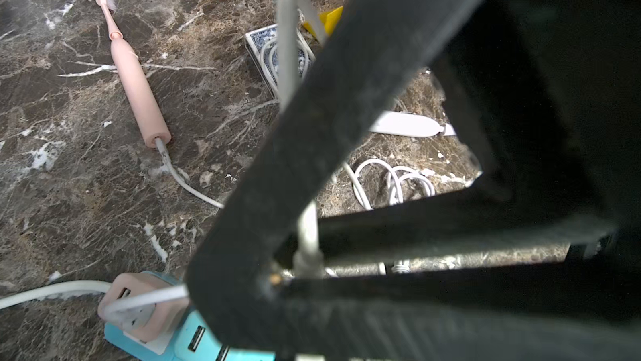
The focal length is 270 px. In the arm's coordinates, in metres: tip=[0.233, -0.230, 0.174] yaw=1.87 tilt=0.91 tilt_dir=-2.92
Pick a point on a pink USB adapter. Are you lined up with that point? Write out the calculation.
Pink USB adapter: at (153, 322)
Spot straight below the gripper: (286, 309)
Offset right in the image ≈ -0.082 m
Offset up in the image ≈ -0.005 m
Image right, in the arm's axes = (cos(yaw), sin(yaw)) = (cos(1.87), sin(1.87)) = (-0.295, 0.956)
Image up, in the arm's axes = (-sin(yaw), cos(yaw)) = (-0.956, -0.295)
Move = offset right · image right + offset up · image up = -0.082 · (-0.295, 0.956) + (-0.005) · (-0.956, -0.295) = (0.029, -0.077) m
Goal = tip + move = (0.233, -0.230) + (0.029, -0.077) = (0.262, -0.307) m
Distance to move = √(0.029² + (-0.077)²) = 0.082 m
Lined up (within 0.02 m)? 0.082 ≥ 0.02, so no
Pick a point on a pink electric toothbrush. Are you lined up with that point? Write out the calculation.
Pink electric toothbrush: at (136, 87)
Spot straight below the gripper: (286, 309)
Offset right in the image ≈ -0.163 m
Offset up in the image ≈ 0.198 m
Image right, in the arm's axes = (cos(yaw), sin(yaw)) = (cos(1.87), sin(1.87)) = (-0.295, 0.956)
Image up, in the arm's axes = (-sin(yaw), cos(yaw)) = (-0.956, -0.295)
Move = offset right · image right + offset up · image up = -0.163 · (-0.295, 0.956) + 0.198 · (-0.956, -0.295) = (-0.141, -0.214) m
Goal = tip + move = (0.233, -0.230) + (-0.141, -0.214) = (0.092, -0.444) m
Distance to move = √((-0.141)² + (-0.214)²) = 0.256 m
Lined up (within 0.02 m)? 0.256 ≥ 0.02, so no
